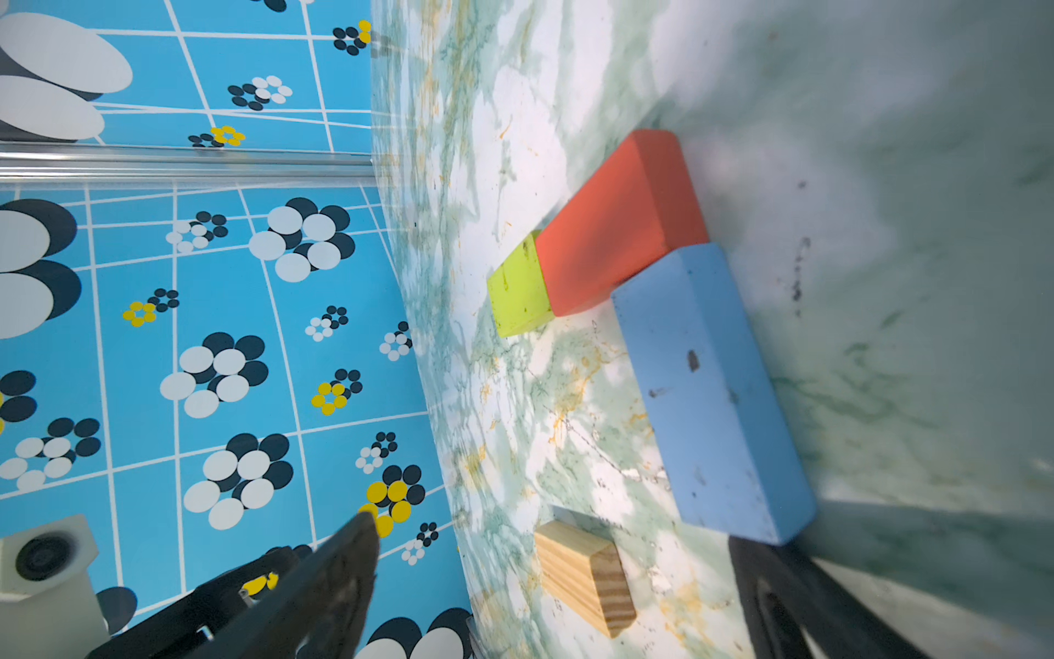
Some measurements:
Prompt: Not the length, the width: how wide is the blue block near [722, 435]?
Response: The blue block near [722, 435]: about 3.0 centimeters.

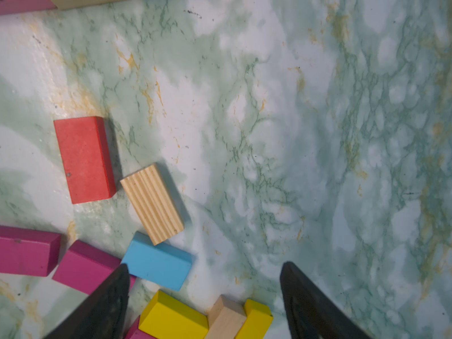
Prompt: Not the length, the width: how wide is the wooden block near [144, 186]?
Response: The wooden block near [144, 186]: about 3.0 centimeters.

